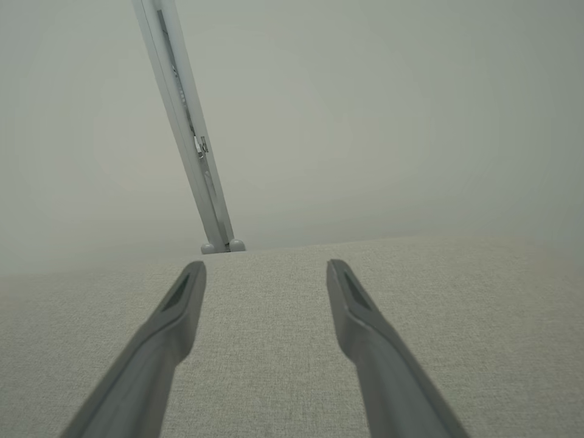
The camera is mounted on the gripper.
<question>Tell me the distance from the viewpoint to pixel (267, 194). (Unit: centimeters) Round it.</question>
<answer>That's 71 cm.</answer>
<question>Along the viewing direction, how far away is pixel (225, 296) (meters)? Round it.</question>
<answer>0.35 m or so.</answer>
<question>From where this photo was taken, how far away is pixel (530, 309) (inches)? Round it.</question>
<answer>About 11 in.</answer>
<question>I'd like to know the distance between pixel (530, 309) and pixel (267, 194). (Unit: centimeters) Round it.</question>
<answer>roughly 52 cm</answer>
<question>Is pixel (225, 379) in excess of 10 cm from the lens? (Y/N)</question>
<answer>Y</answer>
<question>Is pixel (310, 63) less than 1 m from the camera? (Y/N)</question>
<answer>Y</answer>
